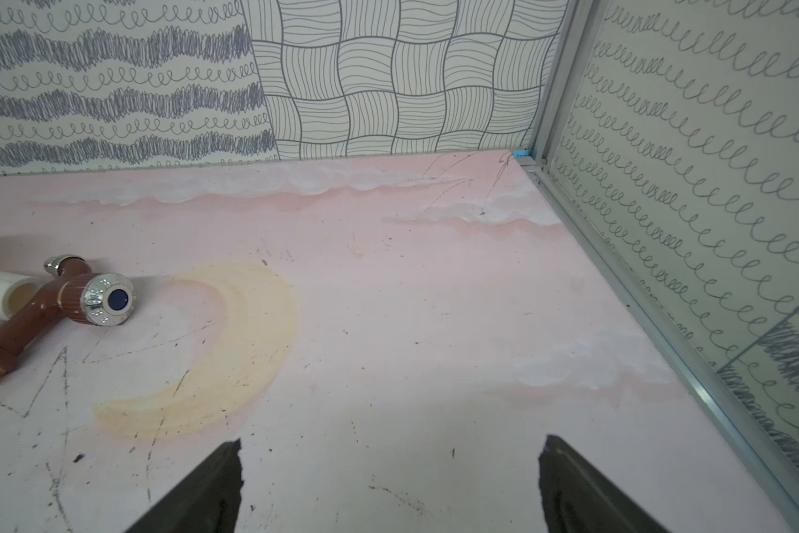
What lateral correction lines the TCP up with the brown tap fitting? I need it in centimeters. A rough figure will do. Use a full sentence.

Lining my fingers up with the brown tap fitting takes a sideways move of 21 cm to the left.

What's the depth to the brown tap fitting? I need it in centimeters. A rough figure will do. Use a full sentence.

Looking through the camera, the brown tap fitting is about 23 cm away.

